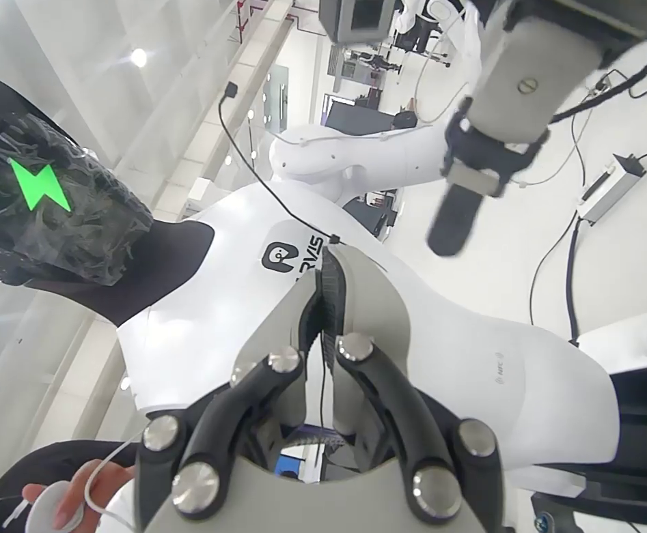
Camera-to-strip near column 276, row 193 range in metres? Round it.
approx. 0.4 metres
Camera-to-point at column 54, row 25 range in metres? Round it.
approx. 2.9 metres
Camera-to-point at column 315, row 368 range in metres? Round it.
approx. 0.3 metres
